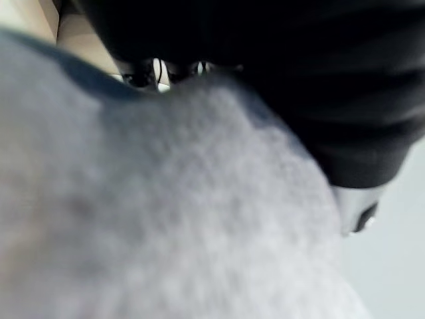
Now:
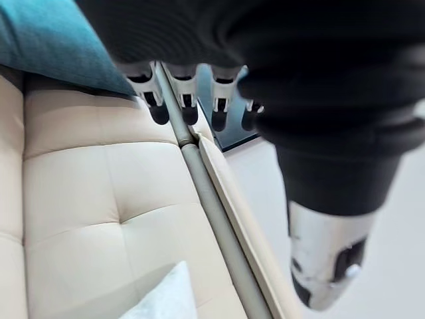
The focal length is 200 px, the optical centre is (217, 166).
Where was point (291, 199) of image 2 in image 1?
on the gripper
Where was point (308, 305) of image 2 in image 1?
on the gripper
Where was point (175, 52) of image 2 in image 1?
on the gripper
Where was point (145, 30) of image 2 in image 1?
on the gripper
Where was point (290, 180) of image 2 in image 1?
on the gripper
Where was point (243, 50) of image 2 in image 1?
on the gripper
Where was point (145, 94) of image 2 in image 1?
on the gripper
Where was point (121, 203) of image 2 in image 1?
hidden
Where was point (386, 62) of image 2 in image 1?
on the gripper
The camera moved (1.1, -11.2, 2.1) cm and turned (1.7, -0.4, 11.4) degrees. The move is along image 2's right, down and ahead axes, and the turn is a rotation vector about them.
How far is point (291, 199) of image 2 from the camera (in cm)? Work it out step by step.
Match in image 1: it moves with the camera, so can't triangulate
Depth ≈ 7.0 cm
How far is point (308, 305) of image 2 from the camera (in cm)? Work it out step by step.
Match in image 1: it moves with the camera, so can't triangulate
Depth ≈ 8.8 cm
